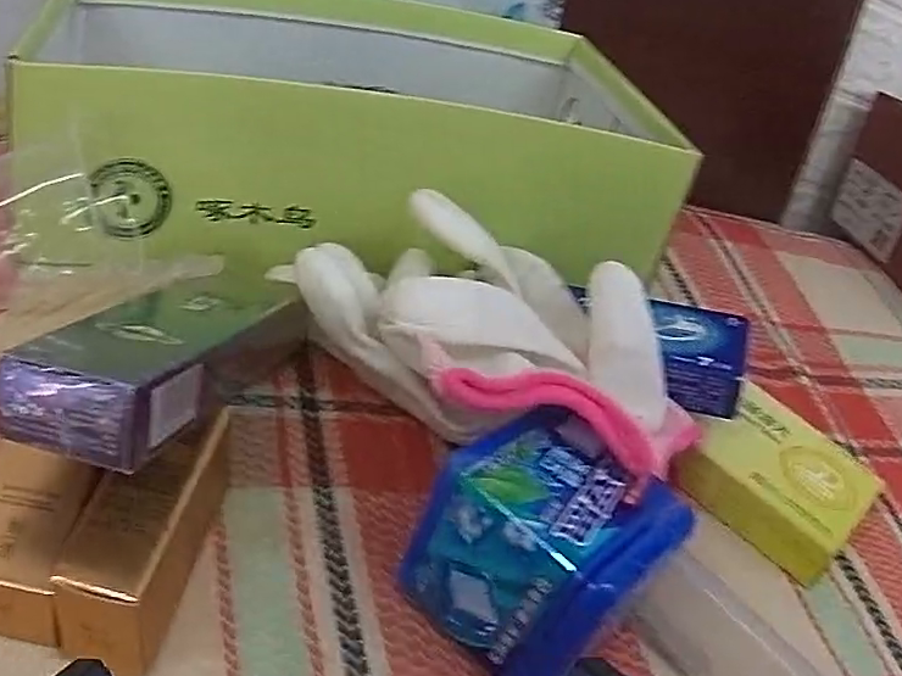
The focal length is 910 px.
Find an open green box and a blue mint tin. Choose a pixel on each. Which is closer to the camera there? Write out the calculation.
Open green box: at (350, 165), depth ≈ 33.5 cm
Blue mint tin: at (533, 541), depth ≈ 21.6 cm
Comparison: 21.6 < 33.5
Closer to the camera: blue mint tin
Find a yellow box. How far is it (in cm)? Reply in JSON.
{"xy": [777, 480], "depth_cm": 31.2}
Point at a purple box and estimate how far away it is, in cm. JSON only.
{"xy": [129, 370], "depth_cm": 21.2}
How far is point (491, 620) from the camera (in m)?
0.235
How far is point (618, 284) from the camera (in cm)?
30.2
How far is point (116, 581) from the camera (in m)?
0.209
